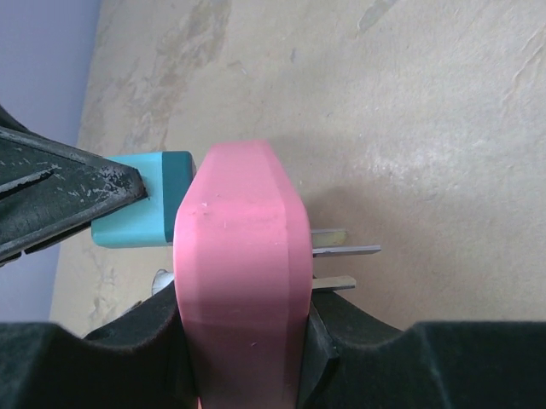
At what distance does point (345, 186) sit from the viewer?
215mm

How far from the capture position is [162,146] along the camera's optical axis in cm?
37.9

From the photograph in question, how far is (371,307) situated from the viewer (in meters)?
0.191

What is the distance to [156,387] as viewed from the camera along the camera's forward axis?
69 mm

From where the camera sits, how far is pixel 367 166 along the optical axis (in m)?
0.208

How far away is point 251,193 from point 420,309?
122mm

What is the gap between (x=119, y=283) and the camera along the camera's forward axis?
39.4cm

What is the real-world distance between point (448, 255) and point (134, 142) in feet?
1.217

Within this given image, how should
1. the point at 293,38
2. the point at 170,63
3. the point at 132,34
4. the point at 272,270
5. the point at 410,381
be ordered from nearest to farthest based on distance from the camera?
1. the point at 410,381
2. the point at 272,270
3. the point at 293,38
4. the point at 170,63
5. the point at 132,34

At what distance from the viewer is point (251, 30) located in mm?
307

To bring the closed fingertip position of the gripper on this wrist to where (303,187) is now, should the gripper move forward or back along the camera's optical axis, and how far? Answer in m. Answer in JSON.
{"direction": "forward", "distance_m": 0.090}

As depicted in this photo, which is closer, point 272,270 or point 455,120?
point 272,270

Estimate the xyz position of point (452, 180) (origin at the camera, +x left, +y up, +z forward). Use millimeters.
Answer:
(-82, 11, 175)

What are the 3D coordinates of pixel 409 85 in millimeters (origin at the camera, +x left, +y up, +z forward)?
(-71, 62, 199)

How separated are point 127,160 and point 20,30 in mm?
600

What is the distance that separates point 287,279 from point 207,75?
0.301m

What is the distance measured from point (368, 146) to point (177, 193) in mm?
110

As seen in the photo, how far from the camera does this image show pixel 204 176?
0.105 metres

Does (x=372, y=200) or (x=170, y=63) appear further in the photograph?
(x=170, y=63)

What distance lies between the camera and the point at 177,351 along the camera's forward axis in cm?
8.7

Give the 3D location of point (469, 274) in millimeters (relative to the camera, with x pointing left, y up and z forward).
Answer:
(-84, -30, 163)

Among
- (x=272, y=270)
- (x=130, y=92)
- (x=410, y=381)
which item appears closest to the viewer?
(x=410, y=381)

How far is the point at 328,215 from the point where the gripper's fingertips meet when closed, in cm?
8.7

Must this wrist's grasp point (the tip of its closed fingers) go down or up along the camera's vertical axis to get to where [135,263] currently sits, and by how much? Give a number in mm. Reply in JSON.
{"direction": "down", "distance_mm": 34}

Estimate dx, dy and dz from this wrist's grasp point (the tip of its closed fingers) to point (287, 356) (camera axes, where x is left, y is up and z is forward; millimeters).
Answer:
(-14, -9, -57)

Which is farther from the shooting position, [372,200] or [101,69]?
[101,69]

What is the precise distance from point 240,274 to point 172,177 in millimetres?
92
